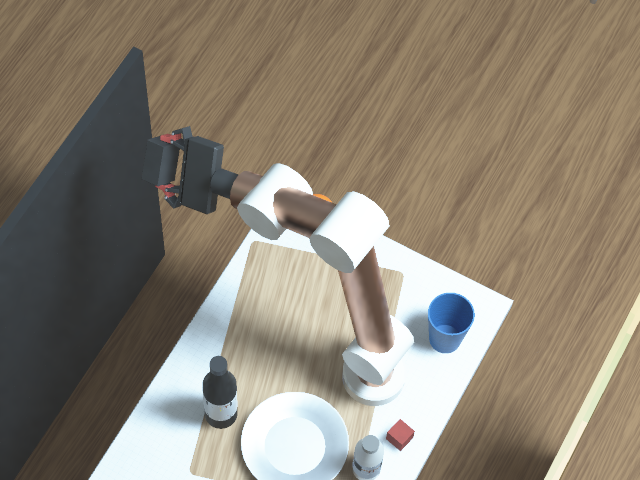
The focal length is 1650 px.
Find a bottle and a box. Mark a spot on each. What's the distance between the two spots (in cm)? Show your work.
Bottle: at (220, 394), depth ≈ 285.3 cm
Box: at (160, 162), depth ≈ 286.6 cm
Offset across the image ≈ 41.5 cm
Depth offset = 286.6 - 285.3 = 1.3 cm
Distance = √(offset across the image² + depth offset²) = √(41.5² + 1.3²) = 41.5 cm
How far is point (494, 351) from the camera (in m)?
3.762
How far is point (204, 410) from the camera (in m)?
2.968
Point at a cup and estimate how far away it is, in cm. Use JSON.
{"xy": [449, 321], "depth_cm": 307.9}
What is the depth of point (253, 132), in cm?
400.6
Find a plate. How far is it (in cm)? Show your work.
Pixel: (294, 439)
Edges: (242, 436), (347, 436)
Apparent size = 347 - 242 = 105 px
Real size ≈ 18.9 cm
Distance from the camera = focal length · real size / apparent size = 1650 · 18.9 / 105 = 297.0 cm
